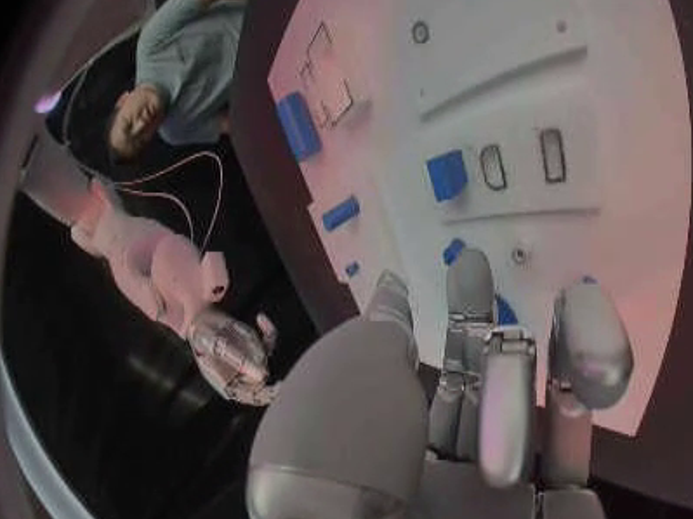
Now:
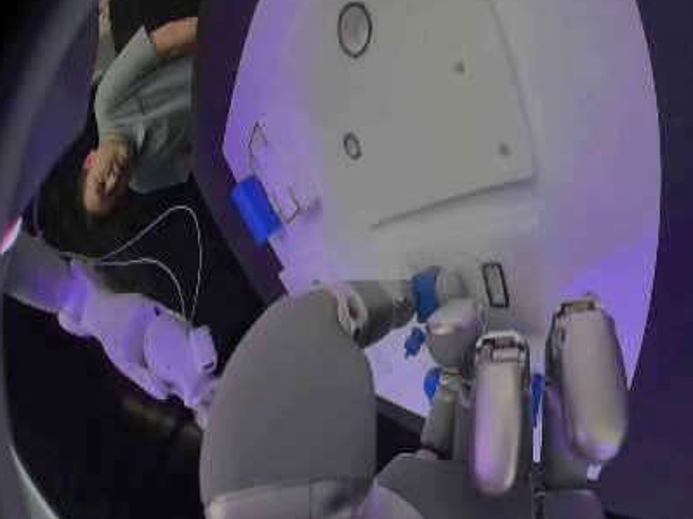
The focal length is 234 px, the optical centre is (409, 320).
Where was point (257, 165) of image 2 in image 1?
[310, 71]
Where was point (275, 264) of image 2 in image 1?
[304, 195]
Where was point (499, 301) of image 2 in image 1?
[555, 175]
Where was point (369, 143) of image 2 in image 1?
[436, 27]
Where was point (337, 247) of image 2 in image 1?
[382, 151]
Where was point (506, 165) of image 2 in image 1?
[563, 38]
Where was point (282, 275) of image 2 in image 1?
[311, 207]
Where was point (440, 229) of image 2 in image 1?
[499, 104]
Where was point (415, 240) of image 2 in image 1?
[473, 120]
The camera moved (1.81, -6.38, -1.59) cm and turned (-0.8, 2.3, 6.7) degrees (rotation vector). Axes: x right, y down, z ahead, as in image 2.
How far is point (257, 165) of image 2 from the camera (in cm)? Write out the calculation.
Match in image 1: (310, 71)
Lens distortion: too large to triangulate
Depth ≈ 16.7 cm
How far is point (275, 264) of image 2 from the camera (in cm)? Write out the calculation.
Match in image 1: (304, 195)
Lens distortion: too large to triangulate
Depth ≈ 33.5 cm
